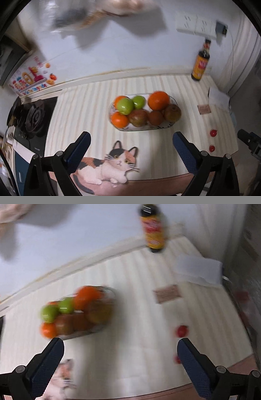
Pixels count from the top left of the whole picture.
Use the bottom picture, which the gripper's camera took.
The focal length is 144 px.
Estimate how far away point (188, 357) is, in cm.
8.7
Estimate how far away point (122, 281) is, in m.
0.46
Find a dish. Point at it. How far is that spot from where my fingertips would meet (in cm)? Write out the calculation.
Where the fingertips would meet: pixel (121, 338), depth ≈ 12.9 cm
Dish: pixel (97, 330), depth ≈ 38.6 cm
Forward = object depth - fingertip depth = 38.6 - 12.9 = 25.7 cm
Right of the fingertips ≈ -6.3 cm
Down from the fingertips ≈ 5.1 cm
Total distance = √(forward² + right² + down²) = √(25.7² + (-6.3)² + 5.1²) = 26.9 cm
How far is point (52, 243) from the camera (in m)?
0.45
